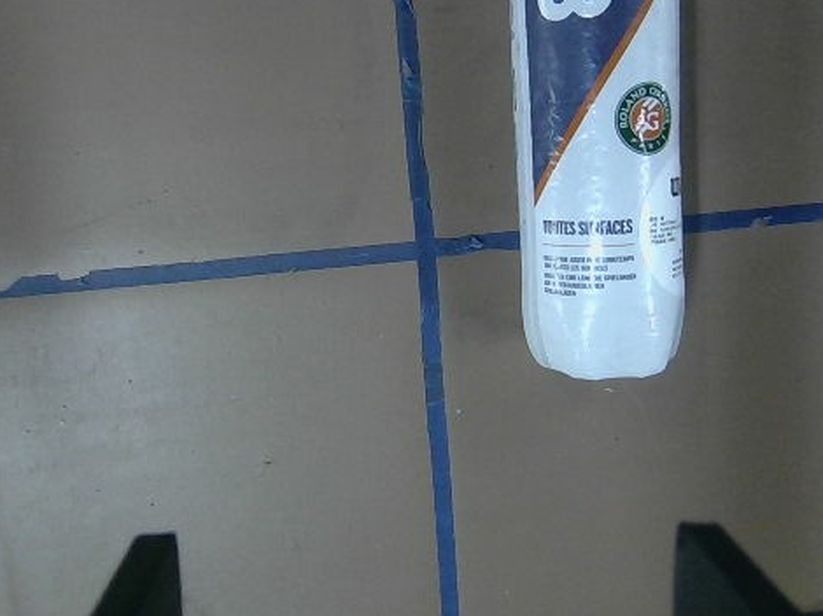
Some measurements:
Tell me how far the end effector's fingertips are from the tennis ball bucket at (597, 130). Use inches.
Roughly 9.3 in
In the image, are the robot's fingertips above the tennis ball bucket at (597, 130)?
No
